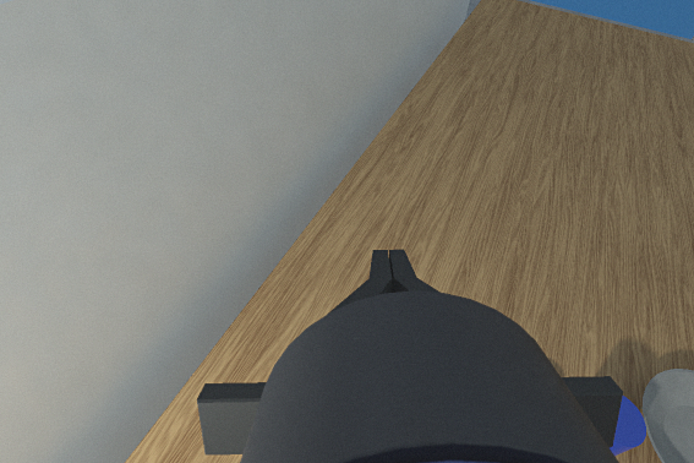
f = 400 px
Distance and direction, both horizontal and vertical, from the gripper's aim to point <109, 370> in cm? -> 25.9 cm to the left / 19.4 cm down
From this vantage point, how far off is point <109, 370> in cm? -> Approximately 39.4 cm
Give the sideways, vertical and forward/back distances from the fingertips to point <250, 123>. (in cm) -> 13.9 cm to the left / 3.3 cm up / 31.6 cm forward
How far should the hand move laterally to line up with point <89, 229> in cm? -> 22.3 cm to the left
How far ahead of the fingertips, in the direction they point, is point <89, 229> in cm? -> Approximately 14.5 cm
